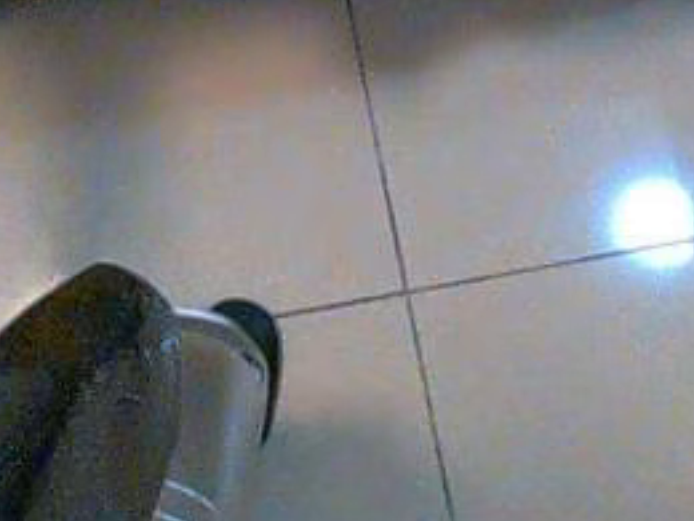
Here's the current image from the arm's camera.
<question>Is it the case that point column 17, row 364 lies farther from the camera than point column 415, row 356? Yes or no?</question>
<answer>No.</answer>
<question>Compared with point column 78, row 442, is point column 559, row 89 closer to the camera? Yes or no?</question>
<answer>No.</answer>
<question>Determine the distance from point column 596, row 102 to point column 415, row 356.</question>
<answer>8.7 inches.</answer>
